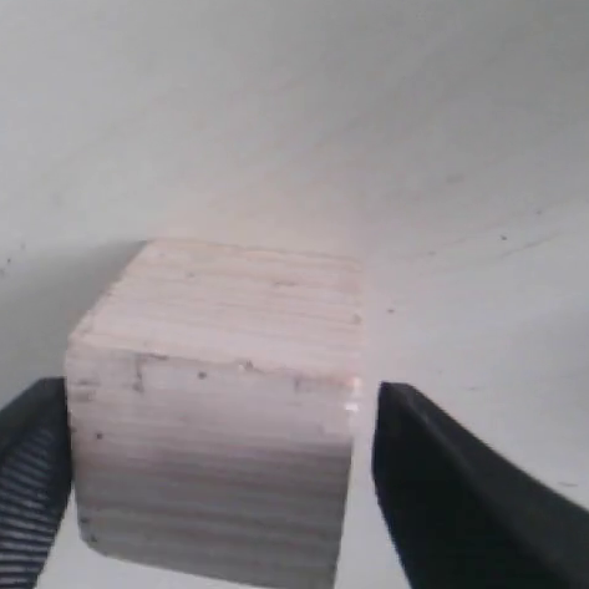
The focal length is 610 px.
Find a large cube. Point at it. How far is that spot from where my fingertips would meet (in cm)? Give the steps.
Where the fingertips would meet: at (232, 425), depth ~ 12.0 cm
Large cube: at (214, 364), depth ~ 9.6 cm
Ahead = object depth - fingertip depth = 9.6 - 12.0 = -2.4 cm
Right of the fingertips ~ -0.3 cm
Down from the fingertips ~ -1.6 cm
Distance = sqrt(ahead**2 + right**2 + down**2) = sqrt((-2.4)**2 + (-0.3)**2 + (-1.6)**2) = 2.9 cm
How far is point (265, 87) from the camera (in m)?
0.129
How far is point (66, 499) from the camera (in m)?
0.115
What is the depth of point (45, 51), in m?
0.136
